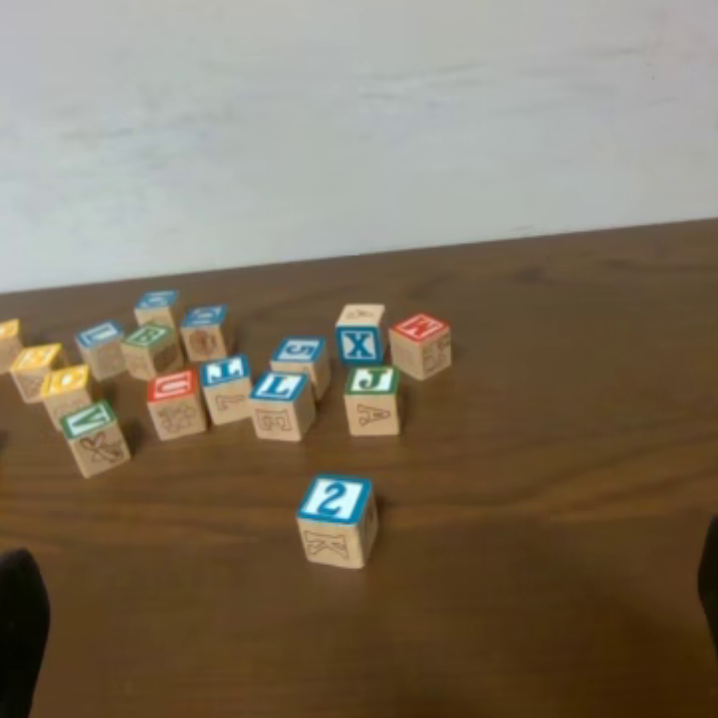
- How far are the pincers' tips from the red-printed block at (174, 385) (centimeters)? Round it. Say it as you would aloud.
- thirty-three centimetres
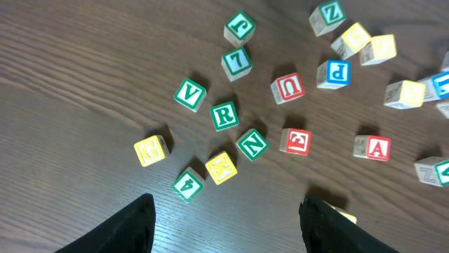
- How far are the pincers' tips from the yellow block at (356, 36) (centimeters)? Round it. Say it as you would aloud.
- thirty centimetres
